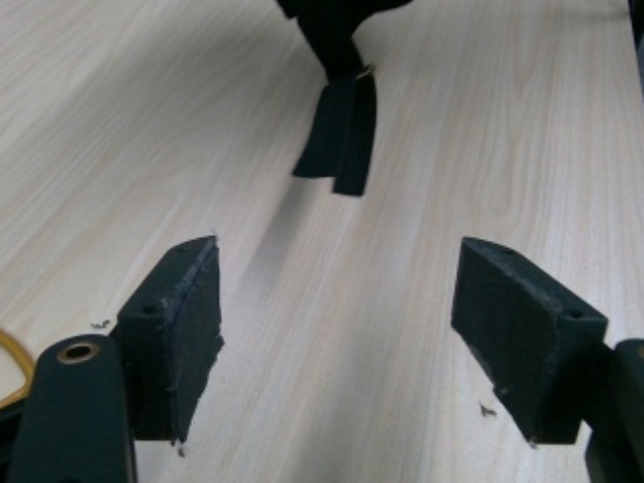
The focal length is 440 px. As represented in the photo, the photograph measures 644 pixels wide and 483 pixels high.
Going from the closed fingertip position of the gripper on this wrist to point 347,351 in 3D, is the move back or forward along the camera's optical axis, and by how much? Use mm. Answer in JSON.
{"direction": "forward", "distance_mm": 61}

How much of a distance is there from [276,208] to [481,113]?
0.136m

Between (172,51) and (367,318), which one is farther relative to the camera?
(172,51)

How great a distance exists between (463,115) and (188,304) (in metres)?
0.225

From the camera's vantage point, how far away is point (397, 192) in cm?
22.4

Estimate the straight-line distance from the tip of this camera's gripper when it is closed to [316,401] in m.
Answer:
0.072

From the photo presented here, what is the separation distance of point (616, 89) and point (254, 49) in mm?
234

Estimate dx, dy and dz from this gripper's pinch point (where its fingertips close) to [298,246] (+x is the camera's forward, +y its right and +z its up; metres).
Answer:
(0.092, -0.015, 0.005)

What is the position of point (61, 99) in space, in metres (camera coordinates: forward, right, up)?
(0.283, -0.175, 0.095)

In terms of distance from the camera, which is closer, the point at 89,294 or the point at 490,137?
the point at 89,294

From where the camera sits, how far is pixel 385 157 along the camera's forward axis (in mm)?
239

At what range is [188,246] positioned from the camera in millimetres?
100

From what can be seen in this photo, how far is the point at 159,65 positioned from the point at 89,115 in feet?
0.210

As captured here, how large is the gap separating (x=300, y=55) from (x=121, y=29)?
0.499 ft

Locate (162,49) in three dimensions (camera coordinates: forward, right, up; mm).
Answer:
(316, -118, 142)

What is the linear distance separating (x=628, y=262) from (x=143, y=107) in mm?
277

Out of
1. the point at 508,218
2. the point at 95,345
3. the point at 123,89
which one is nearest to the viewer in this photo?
the point at 95,345

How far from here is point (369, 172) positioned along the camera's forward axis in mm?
233

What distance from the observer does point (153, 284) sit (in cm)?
8.0

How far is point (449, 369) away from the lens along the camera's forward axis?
0.169 metres

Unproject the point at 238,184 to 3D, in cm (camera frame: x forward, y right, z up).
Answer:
(23.1, -4.5, 3.0)

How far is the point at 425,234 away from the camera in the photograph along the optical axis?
208 mm

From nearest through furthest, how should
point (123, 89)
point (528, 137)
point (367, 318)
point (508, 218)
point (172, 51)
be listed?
point (367, 318) → point (508, 218) → point (528, 137) → point (123, 89) → point (172, 51)

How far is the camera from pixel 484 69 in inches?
11.25

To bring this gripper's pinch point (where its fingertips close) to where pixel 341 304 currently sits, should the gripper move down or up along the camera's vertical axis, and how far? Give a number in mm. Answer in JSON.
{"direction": "down", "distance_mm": 19}

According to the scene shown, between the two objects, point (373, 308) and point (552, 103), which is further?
point (552, 103)

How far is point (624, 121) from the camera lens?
0.252m
